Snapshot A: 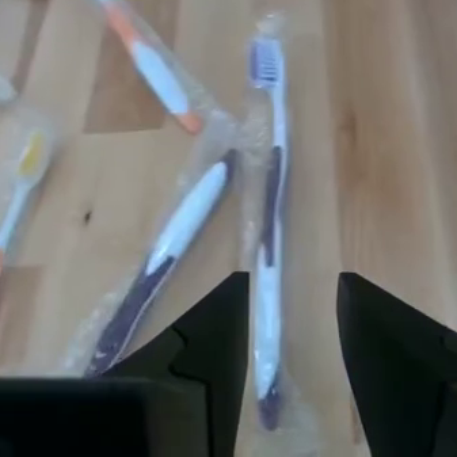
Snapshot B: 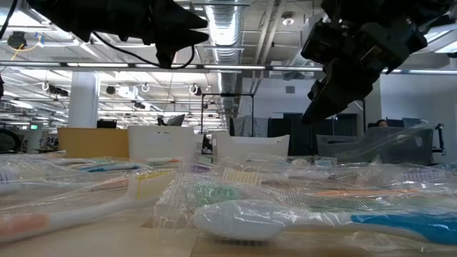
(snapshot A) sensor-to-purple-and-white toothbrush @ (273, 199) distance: 202 millimetres
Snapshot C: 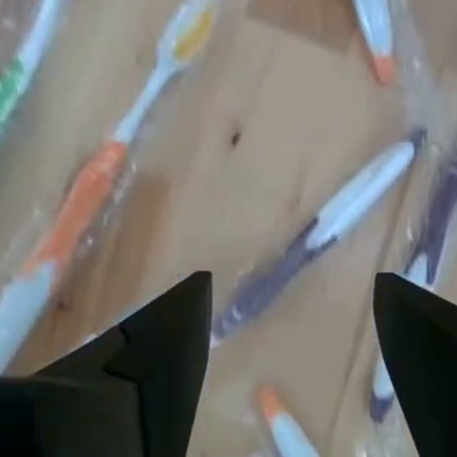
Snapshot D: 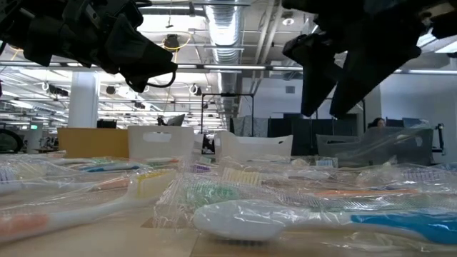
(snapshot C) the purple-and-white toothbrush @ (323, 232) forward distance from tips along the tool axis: 70 millimetres
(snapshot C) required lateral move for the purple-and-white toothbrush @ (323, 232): right
